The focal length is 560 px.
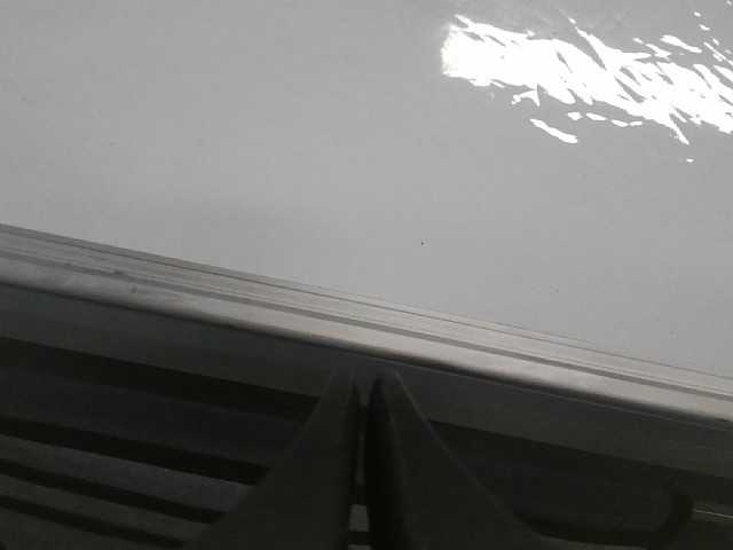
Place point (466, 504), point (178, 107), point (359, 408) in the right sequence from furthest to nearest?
1. point (178, 107)
2. point (359, 408)
3. point (466, 504)

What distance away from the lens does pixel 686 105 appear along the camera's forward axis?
0.21 m

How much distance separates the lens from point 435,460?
8.1 cm

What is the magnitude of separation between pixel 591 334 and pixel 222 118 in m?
0.15

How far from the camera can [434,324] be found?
203 mm

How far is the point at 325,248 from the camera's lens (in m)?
0.20

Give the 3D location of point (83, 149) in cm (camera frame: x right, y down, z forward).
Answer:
(-9.9, -3.6, 19.9)

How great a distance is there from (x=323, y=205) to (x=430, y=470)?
13.6cm

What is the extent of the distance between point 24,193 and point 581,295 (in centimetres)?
20.0

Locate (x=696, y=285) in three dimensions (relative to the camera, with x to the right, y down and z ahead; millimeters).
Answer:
(120, 12, 208)

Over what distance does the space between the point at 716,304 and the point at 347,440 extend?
0.588 feet

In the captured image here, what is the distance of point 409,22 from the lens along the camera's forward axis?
0.21 metres

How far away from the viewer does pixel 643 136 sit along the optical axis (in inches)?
8.30

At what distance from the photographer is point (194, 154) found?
202mm

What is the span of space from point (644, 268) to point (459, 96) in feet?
0.30

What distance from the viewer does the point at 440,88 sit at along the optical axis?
0.21 metres

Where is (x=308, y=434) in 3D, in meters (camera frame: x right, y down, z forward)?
(-0.009, 0.028, 0.087)

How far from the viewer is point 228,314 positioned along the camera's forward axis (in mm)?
196

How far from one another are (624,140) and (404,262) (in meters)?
0.09

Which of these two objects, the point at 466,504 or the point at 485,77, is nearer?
the point at 466,504

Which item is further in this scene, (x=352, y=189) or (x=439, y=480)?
(x=352, y=189)

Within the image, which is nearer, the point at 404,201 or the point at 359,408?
the point at 359,408

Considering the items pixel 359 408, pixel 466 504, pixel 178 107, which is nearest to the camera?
pixel 466 504
